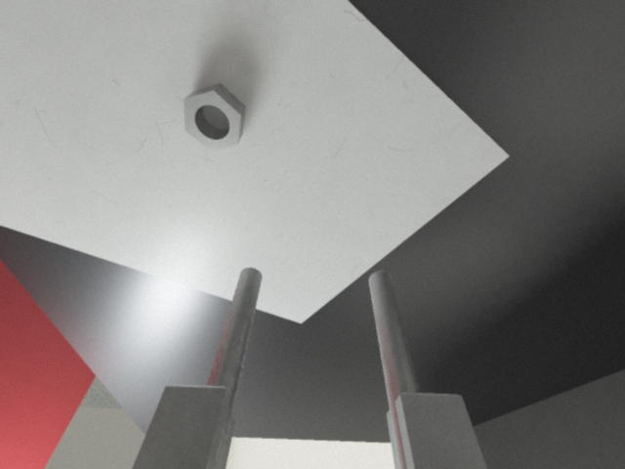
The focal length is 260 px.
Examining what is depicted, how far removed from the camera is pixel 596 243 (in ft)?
1.010

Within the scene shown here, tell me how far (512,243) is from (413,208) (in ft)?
0.461

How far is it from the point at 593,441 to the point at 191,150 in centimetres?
100.3

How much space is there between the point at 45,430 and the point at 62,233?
3.173 ft

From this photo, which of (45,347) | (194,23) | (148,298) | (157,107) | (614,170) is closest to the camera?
(194,23)

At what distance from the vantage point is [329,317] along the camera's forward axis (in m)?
0.412

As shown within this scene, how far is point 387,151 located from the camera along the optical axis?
227 mm

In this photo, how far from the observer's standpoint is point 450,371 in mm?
570

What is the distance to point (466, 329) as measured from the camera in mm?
445

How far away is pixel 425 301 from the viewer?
0.385 meters

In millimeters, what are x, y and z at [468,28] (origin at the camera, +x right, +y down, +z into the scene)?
(102, -135, 172)

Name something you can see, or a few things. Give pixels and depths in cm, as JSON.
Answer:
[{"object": "nut", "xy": [204, 127], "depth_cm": 20.1}]

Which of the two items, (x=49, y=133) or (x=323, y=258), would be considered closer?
(x=49, y=133)

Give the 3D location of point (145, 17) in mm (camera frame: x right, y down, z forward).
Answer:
(-106, -137, 165)

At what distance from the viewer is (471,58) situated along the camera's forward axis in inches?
7.19

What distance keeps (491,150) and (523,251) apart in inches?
6.39

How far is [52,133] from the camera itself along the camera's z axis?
0.213 m

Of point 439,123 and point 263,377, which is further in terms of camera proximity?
point 263,377
